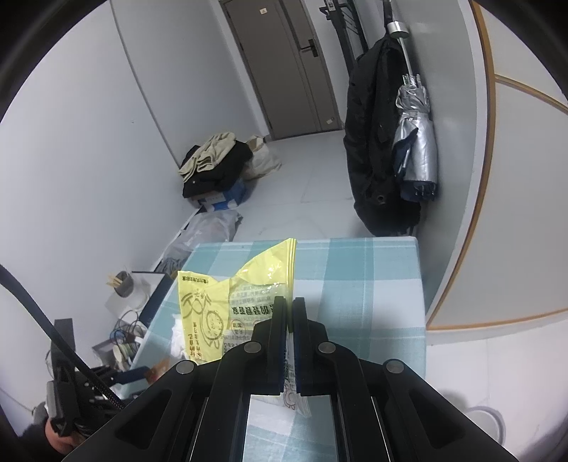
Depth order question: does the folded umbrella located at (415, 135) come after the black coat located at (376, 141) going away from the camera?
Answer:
Nope
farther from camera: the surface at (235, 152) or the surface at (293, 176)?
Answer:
The farther one is the surface at (293, 176).
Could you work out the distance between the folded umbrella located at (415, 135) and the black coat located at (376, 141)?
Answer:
9.4cm
